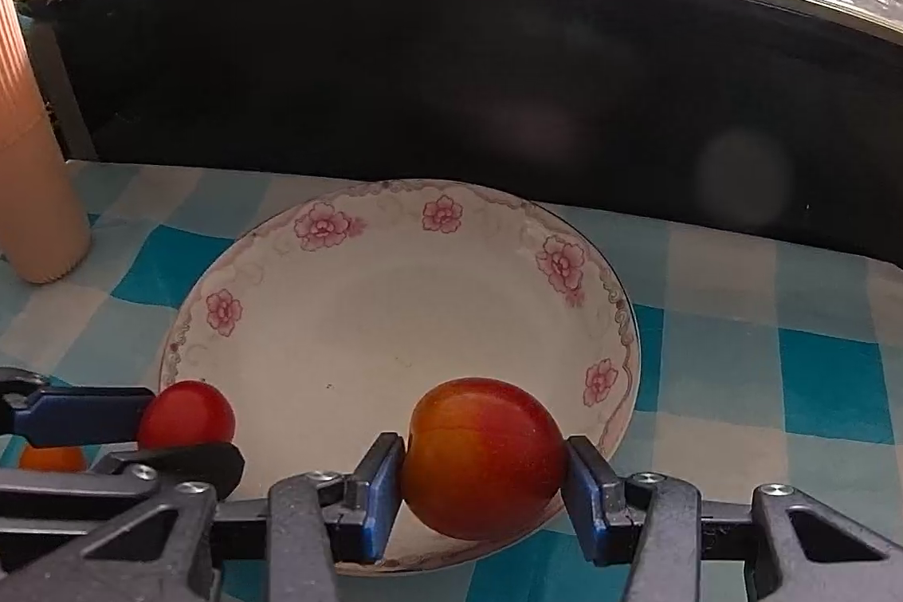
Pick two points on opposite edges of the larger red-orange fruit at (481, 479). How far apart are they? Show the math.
Real span ≈ 3.7 cm
Endpoints: (472, 540), (498, 379)
Apparent span = √((498 − 472)² + (540 − 379)²) = 163 px
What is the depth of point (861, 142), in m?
0.218
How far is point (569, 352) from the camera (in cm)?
22.5
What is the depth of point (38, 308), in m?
0.258
